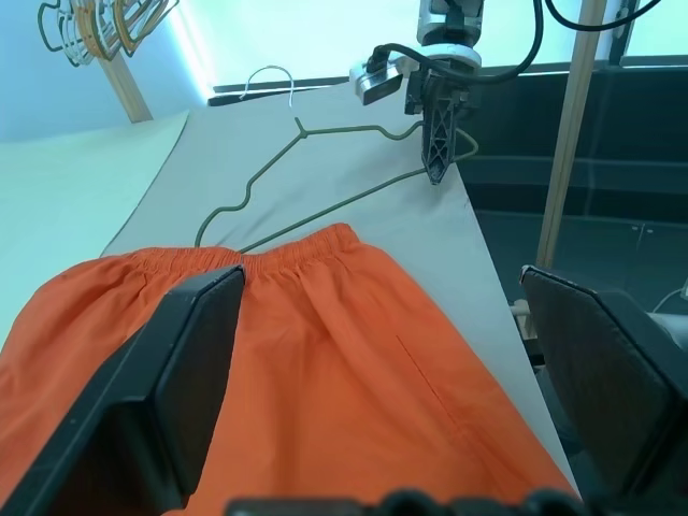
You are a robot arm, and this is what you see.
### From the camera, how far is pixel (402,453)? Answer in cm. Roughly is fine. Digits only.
24

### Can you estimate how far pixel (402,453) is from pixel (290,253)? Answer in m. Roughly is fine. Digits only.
0.19

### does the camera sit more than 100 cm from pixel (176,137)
no

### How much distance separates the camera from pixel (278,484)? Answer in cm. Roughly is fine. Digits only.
23

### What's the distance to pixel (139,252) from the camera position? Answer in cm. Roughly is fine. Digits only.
39

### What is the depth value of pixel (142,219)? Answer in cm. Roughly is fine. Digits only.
52

